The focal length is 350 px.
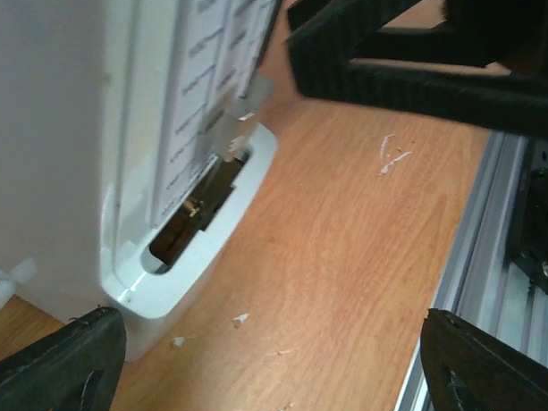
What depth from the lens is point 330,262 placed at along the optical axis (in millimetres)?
203

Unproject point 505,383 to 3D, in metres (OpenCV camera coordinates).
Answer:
(0.041, 0.031, 0.061)

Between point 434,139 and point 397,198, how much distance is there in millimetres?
90

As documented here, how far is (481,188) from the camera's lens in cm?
30.8

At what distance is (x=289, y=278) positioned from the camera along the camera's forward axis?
18.6 cm

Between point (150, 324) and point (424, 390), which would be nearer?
point (150, 324)

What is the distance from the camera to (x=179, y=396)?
142 millimetres

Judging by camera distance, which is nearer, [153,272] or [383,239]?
[153,272]

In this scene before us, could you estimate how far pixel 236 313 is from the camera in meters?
0.166

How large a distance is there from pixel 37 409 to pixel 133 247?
3.7 centimetres

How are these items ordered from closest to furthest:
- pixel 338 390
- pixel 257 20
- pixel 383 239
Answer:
pixel 257 20 < pixel 338 390 < pixel 383 239

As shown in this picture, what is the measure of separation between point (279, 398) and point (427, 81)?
0.145m

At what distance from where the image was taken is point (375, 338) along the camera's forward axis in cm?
19.6

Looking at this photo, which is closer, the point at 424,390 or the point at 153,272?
the point at 153,272

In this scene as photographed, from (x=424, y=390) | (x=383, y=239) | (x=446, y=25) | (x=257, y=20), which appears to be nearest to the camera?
(x=257, y=20)

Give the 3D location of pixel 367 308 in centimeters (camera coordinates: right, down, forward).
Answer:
(5.4, 6.0, 20.2)

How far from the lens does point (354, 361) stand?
0.184 meters

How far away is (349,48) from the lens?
0.081 metres

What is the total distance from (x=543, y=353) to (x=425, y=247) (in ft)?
0.395

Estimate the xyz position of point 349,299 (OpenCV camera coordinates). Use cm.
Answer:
(4.3, 5.4, 19.9)

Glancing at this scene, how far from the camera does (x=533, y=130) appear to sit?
0.081m

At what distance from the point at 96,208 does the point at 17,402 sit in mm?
35

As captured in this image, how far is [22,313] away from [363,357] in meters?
0.160
